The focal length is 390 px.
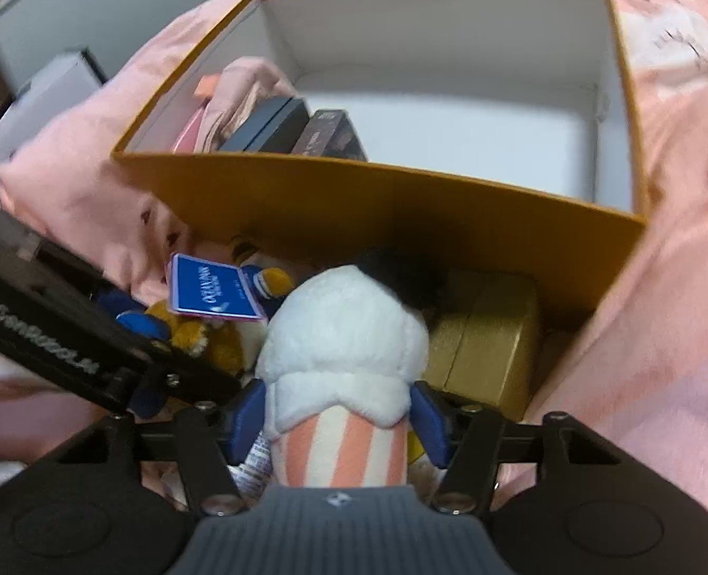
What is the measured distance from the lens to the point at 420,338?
0.15 m

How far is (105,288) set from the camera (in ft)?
0.58

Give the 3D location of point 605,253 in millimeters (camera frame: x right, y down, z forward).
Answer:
(92, -13, 123)

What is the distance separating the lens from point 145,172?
23.2 cm

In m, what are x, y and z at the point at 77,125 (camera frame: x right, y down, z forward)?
(-0.238, -0.143, 0.260)

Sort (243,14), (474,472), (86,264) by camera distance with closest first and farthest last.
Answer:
(474,472) → (86,264) → (243,14)

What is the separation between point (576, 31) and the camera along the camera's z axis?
0.703 feet

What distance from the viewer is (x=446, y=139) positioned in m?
0.28

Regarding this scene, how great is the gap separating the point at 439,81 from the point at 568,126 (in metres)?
0.12

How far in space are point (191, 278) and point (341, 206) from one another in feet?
0.26

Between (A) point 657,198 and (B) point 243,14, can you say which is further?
(B) point 243,14

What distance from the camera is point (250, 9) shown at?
289mm

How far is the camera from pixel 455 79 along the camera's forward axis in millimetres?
309

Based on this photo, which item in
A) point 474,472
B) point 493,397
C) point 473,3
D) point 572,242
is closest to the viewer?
point 474,472

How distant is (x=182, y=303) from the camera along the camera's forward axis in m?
0.16

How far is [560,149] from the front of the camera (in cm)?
25.0

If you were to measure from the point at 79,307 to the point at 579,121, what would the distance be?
13.16 inches

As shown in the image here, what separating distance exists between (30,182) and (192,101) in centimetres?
15.3

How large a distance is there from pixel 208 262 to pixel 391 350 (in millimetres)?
115

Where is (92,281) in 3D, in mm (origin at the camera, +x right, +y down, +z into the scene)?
(-134, -4, 172)

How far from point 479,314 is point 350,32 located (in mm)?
291

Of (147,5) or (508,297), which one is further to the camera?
(147,5)

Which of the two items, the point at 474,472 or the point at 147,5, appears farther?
the point at 147,5
